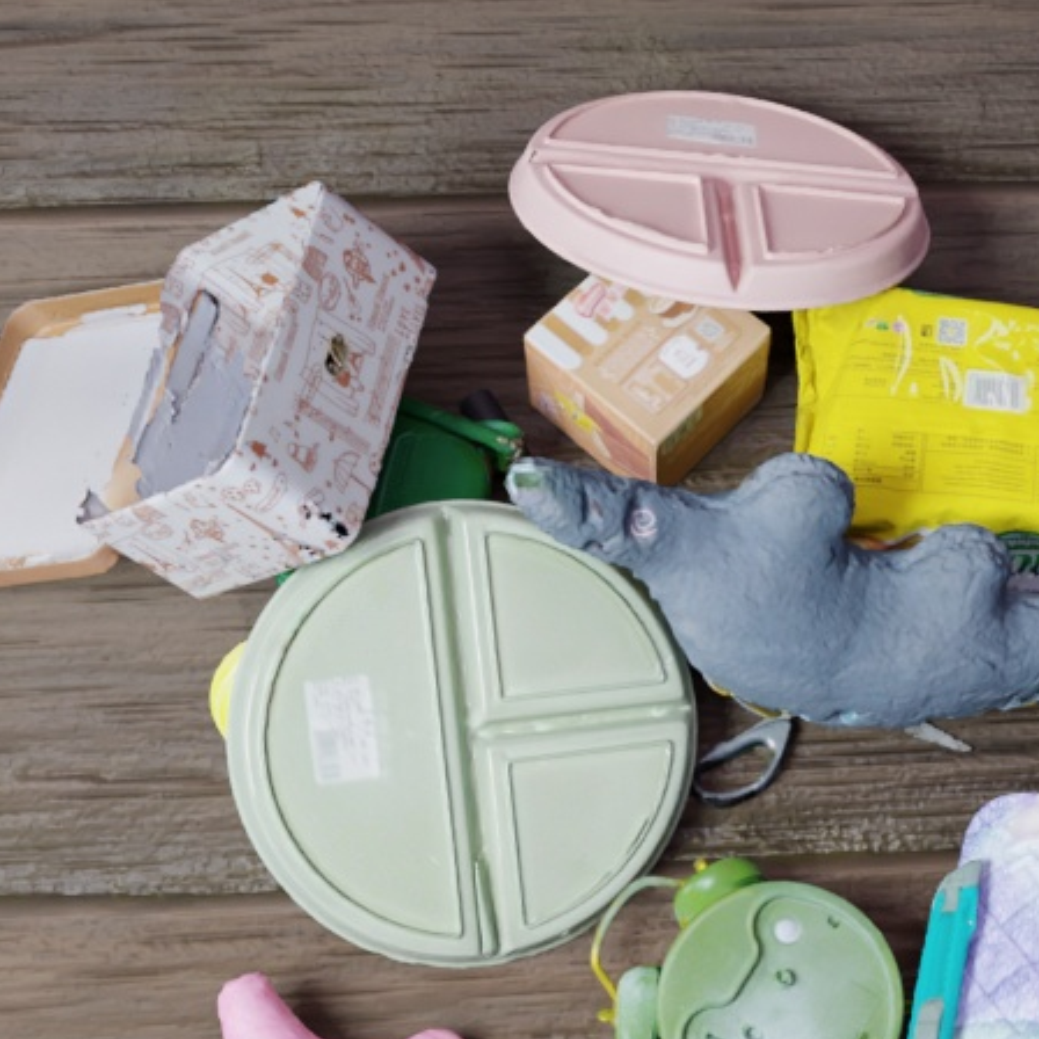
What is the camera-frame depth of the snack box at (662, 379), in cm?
114.1
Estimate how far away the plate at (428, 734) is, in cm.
103.7
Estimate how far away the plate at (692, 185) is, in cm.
115.2
